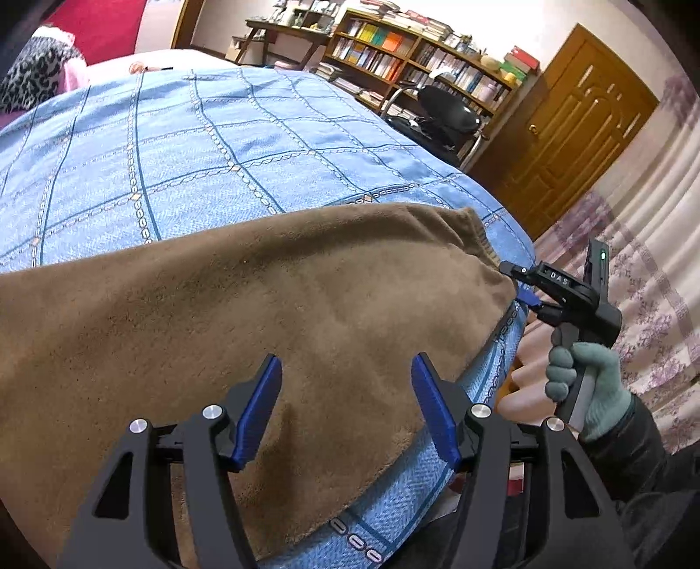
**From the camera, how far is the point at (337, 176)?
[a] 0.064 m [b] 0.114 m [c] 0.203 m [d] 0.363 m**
[d] 0.363 m

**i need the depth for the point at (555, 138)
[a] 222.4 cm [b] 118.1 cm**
[b] 118.1 cm

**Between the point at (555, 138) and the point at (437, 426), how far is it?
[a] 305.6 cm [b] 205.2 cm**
[b] 205.2 cm

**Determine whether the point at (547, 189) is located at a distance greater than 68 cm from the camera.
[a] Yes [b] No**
[a] Yes

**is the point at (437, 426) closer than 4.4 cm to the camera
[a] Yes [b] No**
[b] No

